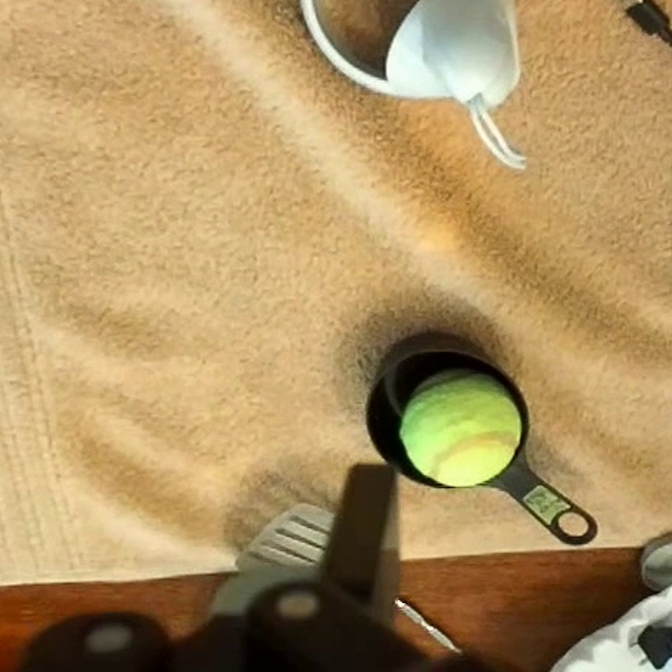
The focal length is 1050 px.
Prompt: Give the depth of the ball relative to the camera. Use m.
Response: I'd say 0.538 m.

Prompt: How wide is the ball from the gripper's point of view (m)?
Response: Close to 0.063 m.

